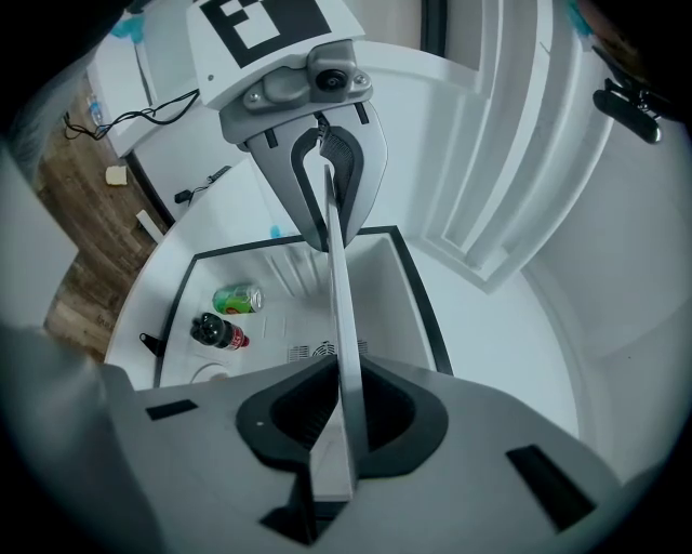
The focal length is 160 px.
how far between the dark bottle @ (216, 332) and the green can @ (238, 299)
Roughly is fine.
3 in.
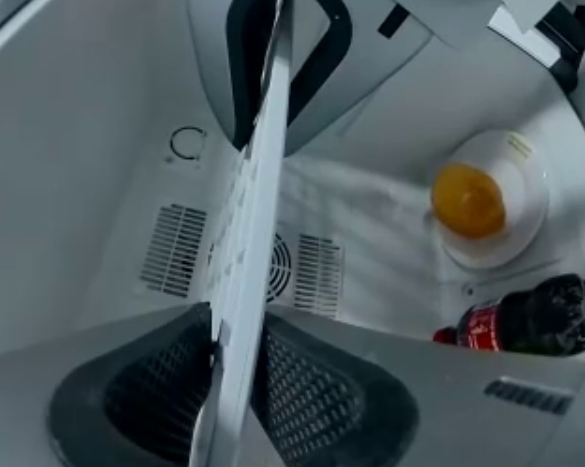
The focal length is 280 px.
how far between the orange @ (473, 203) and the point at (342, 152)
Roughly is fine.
6 in.
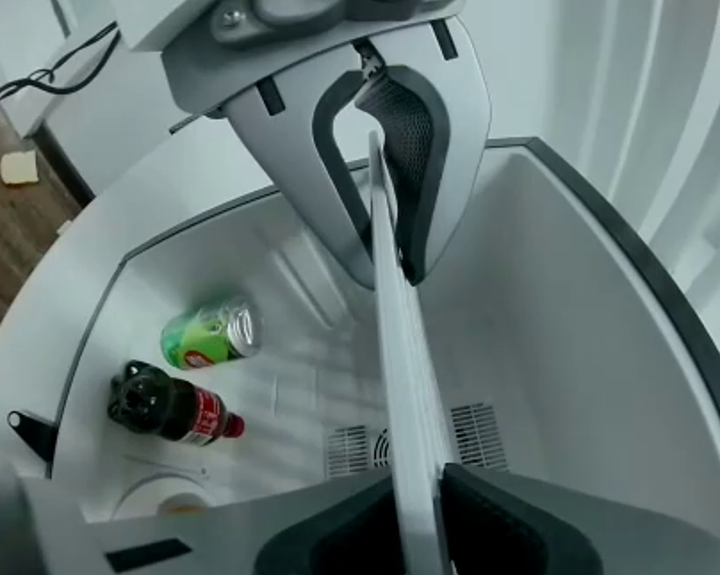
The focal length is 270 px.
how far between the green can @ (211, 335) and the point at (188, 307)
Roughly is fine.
3 in.
